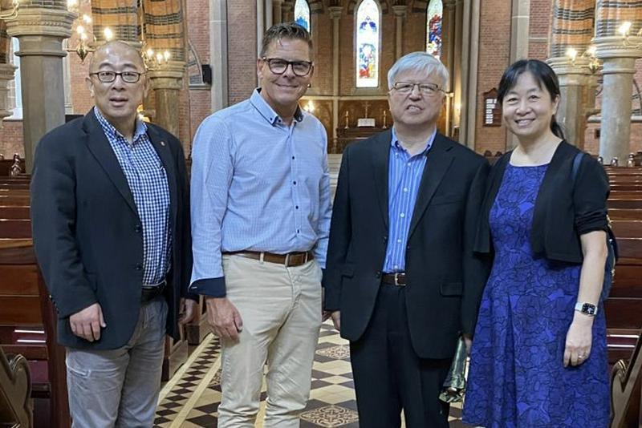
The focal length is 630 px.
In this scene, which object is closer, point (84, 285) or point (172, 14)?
point (84, 285)

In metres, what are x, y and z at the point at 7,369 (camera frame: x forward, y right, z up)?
(1.99, -0.99, -0.49)

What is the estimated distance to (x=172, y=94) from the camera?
13352 mm

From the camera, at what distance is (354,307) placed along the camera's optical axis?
2.28m

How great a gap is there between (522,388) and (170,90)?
12.3 metres

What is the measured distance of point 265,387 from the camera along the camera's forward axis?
4320 millimetres

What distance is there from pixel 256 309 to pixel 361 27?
78.2 feet

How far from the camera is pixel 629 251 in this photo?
127 inches

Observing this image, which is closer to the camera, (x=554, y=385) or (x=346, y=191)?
(x=554, y=385)

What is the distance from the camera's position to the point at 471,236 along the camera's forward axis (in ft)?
7.07

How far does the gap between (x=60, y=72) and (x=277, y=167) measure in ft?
19.2

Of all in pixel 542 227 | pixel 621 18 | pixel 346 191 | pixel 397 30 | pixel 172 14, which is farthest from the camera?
pixel 397 30

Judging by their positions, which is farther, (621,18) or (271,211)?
(621,18)

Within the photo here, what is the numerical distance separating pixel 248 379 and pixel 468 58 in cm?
1624

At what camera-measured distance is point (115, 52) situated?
2.12 m

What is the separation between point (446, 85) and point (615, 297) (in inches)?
79.5

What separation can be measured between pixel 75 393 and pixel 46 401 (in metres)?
0.84

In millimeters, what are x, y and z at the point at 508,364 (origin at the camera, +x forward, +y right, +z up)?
(2084, 620, -498)

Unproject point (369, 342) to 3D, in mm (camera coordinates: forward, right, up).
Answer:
(2301, 177, -471)

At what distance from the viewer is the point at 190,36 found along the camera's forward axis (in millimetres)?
17312

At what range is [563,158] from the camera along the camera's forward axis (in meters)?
2.01

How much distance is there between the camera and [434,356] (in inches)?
87.3

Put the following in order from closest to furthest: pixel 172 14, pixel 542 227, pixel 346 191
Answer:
1. pixel 542 227
2. pixel 346 191
3. pixel 172 14
